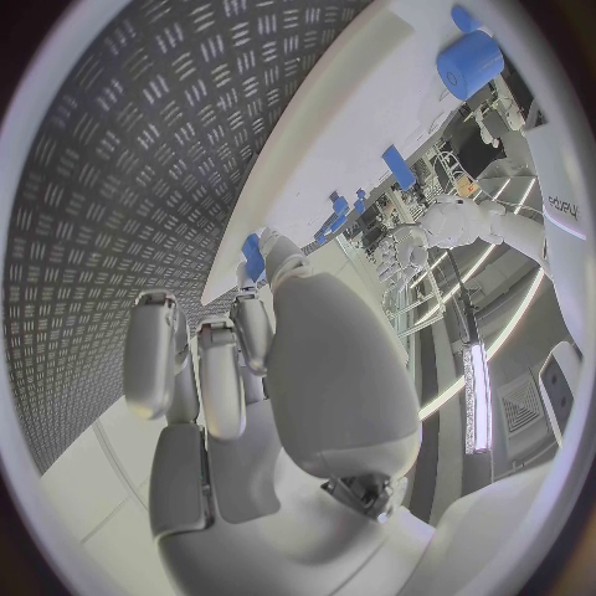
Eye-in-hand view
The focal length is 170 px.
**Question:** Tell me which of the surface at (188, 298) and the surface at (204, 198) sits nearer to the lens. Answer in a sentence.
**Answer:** Between the surface at (188, 298) and the surface at (204, 198), the lens is nearest to the surface at (204, 198).

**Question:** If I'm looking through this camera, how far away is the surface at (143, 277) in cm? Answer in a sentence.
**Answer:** From the look of it, the surface at (143, 277) is 7.6 centimetres from the camera.

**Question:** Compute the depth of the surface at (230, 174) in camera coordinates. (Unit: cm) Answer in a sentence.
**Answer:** The surface at (230, 174) lies at roughly 7.3 centimetres from the camera.

